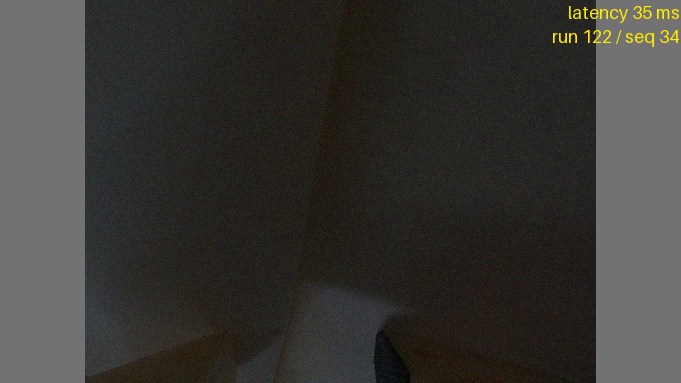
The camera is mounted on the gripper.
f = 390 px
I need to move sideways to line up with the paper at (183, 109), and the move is 24 mm to the left.
